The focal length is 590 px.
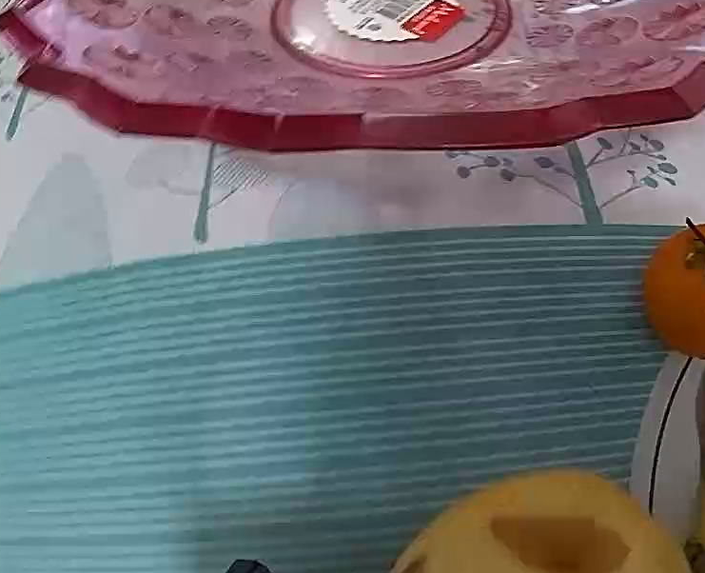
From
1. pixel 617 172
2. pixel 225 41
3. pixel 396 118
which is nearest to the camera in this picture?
pixel 396 118

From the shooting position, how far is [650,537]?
0.301 ft

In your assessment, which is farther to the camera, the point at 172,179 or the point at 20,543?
the point at 172,179

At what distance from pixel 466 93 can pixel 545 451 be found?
11.3cm

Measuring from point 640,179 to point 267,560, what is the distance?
17.4 cm

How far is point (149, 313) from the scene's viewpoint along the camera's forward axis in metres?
0.178

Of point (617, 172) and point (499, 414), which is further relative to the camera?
point (617, 172)

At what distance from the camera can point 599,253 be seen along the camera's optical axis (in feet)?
0.579

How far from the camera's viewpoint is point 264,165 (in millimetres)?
199

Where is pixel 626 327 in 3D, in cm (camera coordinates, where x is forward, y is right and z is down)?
(16.5, 8.3, 1.1)

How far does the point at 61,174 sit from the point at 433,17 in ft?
0.515

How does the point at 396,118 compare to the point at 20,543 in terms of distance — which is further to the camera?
the point at 20,543

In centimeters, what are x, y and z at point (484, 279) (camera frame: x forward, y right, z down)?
(17.5, 4.0, -0.2)

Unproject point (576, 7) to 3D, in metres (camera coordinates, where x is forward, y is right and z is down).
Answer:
(0.210, 0.083, -0.120)

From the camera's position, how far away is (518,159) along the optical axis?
0.636 ft

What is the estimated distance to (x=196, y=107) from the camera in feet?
0.403

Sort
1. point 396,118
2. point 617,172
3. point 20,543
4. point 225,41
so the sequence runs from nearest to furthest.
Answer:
point 396,118 → point 20,543 → point 617,172 → point 225,41

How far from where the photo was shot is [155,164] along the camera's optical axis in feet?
0.669

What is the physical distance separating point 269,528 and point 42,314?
108 mm

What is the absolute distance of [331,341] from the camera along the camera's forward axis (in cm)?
16.9

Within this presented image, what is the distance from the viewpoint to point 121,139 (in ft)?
0.694

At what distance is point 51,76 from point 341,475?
0.442 ft

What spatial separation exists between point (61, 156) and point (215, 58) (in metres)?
0.072
